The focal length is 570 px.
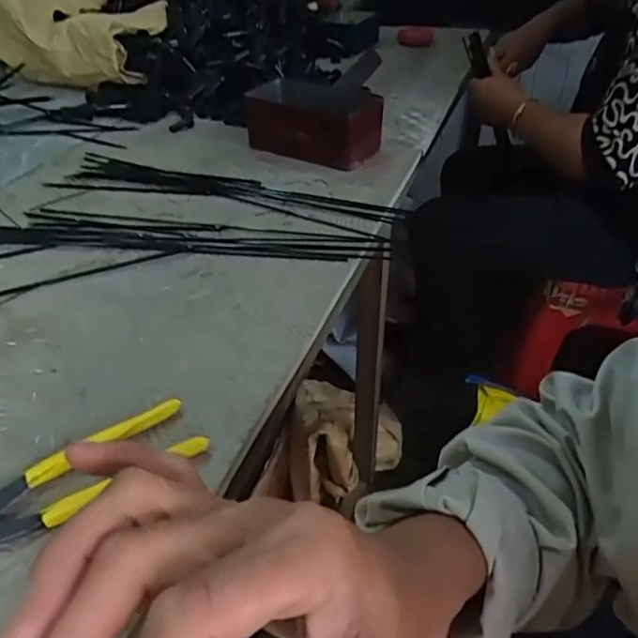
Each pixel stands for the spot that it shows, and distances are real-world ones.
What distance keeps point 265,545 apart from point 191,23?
4.094 ft

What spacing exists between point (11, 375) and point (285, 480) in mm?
751

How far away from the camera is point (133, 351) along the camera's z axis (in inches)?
18.71

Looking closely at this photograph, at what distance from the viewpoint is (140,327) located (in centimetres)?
50.0

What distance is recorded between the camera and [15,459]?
38.5 centimetres

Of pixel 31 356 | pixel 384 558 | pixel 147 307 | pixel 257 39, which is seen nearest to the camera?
pixel 384 558

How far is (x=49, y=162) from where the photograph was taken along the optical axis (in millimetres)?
807

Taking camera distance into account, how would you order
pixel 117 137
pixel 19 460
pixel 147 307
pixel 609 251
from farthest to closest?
pixel 609 251 → pixel 117 137 → pixel 147 307 → pixel 19 460

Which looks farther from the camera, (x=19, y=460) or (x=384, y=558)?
(x=19, y=460)

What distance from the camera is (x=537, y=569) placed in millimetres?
253

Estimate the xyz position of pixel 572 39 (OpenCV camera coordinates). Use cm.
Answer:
(46.1, -50.7, 102.9)

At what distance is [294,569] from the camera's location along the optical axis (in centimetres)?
14.3

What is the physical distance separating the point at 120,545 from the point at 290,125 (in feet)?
2.298

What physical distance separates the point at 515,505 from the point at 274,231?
0.422m

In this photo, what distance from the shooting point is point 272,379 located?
44.0 centimetres

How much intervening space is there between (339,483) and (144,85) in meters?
0.849

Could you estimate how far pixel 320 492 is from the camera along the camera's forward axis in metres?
1.140

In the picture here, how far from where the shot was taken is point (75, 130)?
35.93 inches

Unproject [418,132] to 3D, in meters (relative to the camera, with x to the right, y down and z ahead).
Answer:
(0.152, -0.284, 0.865)

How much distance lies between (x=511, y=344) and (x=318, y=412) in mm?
571

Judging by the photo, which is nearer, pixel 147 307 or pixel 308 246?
pixel 147 307

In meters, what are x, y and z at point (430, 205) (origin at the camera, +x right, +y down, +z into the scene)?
(0.213, -0.216, 1.084)

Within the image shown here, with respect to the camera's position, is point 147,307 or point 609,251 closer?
point 147,307
